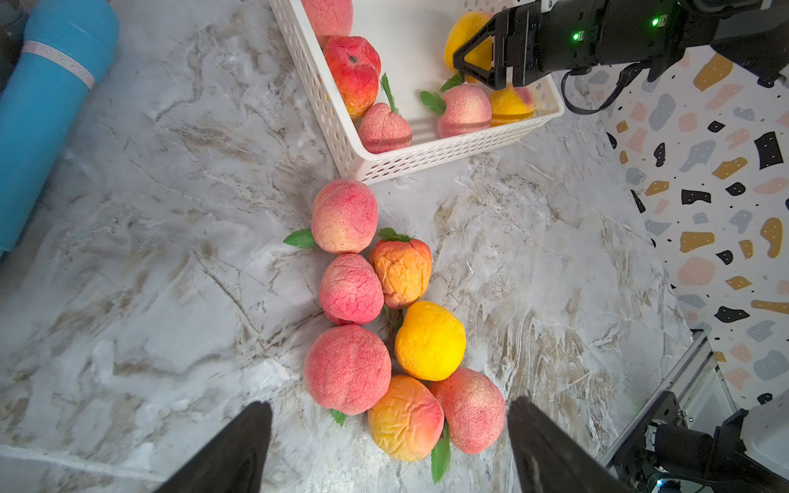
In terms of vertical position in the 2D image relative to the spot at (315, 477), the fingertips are further up.
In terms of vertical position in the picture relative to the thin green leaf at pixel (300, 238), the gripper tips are further down.
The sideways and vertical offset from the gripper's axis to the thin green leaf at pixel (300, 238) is 3.6in left and 1.0in down.
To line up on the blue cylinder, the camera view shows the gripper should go up.
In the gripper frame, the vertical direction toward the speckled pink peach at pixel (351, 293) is down.
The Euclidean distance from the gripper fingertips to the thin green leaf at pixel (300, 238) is 8.6in.
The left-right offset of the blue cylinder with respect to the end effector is 9.4in left.
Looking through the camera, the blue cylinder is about 8.2in away.
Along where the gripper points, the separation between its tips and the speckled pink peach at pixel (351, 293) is 5.2in.
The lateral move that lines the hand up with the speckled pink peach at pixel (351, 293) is 1.3in left.
